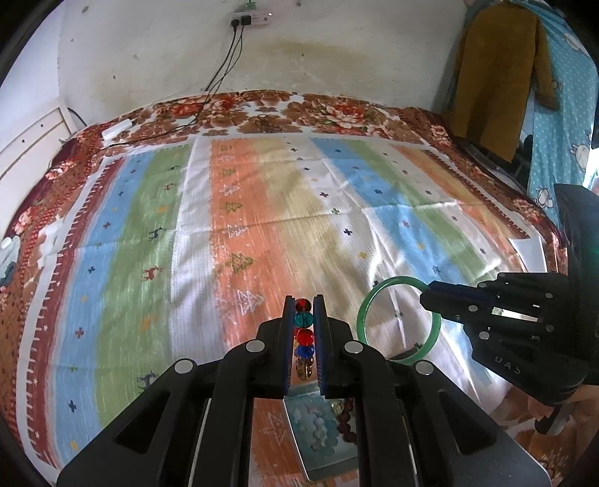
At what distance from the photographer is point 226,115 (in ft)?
2.429

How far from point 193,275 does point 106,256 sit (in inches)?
7.27

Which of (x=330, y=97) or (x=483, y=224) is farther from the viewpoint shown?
(x=330, y=97)

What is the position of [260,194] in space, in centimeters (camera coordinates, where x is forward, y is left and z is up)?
(44.9, 8.6, 10.6)

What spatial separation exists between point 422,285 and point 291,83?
1.035 meters

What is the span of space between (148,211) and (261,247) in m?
0.249

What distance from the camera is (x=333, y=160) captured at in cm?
60.1

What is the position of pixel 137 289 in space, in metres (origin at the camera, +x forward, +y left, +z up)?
(0.262, 0.236, -0.060)

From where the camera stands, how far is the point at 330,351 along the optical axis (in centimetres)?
7.6

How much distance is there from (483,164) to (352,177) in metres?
0.853

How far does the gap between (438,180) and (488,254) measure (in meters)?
0.342

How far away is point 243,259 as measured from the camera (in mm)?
334

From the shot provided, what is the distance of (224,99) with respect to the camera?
0.785 metres

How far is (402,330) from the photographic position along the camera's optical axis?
0.273 meters

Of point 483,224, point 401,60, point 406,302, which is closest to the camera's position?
point 406,302

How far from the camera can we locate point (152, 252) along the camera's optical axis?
0.310m

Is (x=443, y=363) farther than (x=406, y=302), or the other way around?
(x=406, y=302)

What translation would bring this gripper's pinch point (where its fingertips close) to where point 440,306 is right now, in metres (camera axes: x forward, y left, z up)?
(0.013, -0.101, -0.009)

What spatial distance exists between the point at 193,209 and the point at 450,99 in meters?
1.499

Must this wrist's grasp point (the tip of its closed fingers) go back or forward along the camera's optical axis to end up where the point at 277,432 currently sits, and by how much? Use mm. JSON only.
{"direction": "forward", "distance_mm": 47}

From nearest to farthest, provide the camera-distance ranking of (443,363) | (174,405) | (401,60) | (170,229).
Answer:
1. (174,405)
2. (443,363)
3. (170,229)
4. (401,60)

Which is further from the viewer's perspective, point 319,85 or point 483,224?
point 319,85

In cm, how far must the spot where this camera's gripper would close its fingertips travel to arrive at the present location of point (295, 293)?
17.7

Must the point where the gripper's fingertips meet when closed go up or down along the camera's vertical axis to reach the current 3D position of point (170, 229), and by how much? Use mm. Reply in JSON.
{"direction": "up", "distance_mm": 67}

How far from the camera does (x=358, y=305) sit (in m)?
0.300

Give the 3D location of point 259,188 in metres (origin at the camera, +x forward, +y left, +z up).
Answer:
(0.464, 0.093, 0.123)

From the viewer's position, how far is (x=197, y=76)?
0.700m
